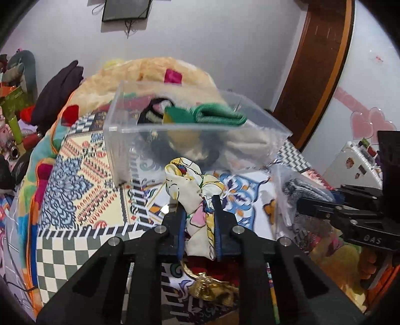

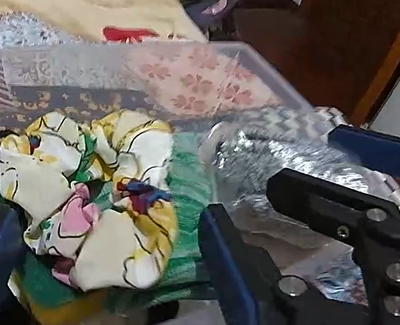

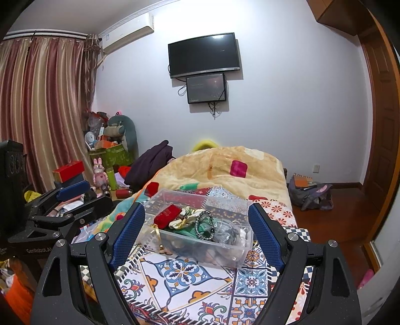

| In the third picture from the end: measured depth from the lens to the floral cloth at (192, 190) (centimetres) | 10.8 |
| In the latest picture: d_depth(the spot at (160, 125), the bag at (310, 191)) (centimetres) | 66.3 |
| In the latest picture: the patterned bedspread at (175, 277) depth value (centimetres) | 24.2 |
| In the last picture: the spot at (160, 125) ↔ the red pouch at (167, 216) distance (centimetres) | 159.5 |
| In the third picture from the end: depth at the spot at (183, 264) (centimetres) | 10.8 |
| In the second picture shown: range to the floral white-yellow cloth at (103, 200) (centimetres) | 13.0 |
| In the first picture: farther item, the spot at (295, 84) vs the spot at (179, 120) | spot at (295, 84) |
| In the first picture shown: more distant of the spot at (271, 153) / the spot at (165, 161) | spot at (271, 153) |
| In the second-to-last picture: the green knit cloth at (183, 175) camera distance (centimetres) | 17.0 |
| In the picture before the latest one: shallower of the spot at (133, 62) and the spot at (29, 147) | spot at (29, 147) |
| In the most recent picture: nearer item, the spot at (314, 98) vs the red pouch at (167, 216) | red pouch at (167, 216) |
